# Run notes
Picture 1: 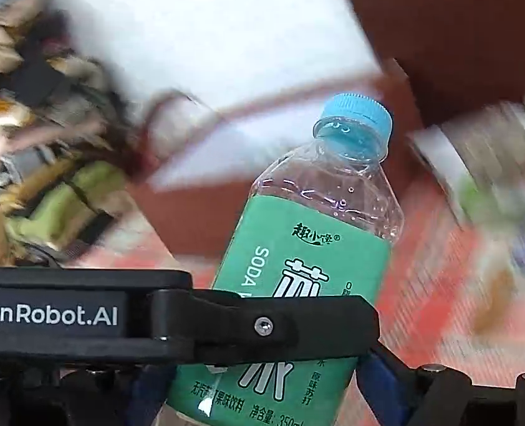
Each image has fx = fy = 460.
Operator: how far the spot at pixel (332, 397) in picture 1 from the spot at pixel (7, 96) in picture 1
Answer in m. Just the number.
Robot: 0.748
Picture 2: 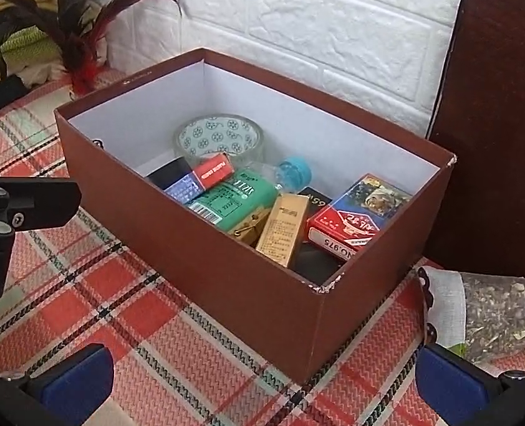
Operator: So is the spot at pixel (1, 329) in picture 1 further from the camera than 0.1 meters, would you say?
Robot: No.
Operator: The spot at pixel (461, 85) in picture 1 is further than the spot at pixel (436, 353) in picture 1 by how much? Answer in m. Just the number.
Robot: 0.138
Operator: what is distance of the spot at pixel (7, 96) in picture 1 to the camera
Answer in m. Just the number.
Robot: 0.673
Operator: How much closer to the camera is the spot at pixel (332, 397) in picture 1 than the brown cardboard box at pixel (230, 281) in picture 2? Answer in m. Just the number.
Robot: 0.178
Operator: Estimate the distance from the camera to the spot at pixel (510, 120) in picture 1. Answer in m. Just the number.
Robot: 0.366
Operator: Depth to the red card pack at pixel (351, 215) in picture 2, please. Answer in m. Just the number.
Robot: 0.347
